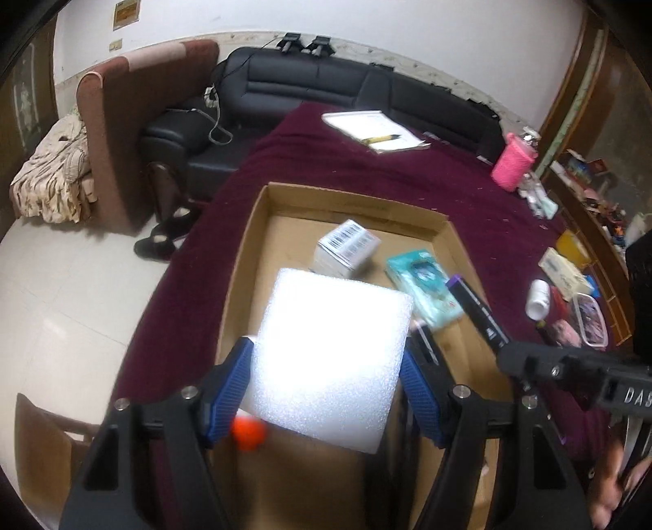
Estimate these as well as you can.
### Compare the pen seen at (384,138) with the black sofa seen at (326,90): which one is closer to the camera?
pen

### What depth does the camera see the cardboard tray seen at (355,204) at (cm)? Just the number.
24.4

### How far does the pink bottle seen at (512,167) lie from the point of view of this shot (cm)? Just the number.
45.4

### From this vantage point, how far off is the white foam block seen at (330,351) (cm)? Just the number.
10.8

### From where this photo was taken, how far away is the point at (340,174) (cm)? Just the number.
32.8

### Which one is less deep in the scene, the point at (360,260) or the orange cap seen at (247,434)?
orange cap seen at (247,434)

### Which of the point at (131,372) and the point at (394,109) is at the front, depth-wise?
point at (131,372)

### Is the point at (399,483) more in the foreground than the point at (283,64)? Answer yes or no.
yes

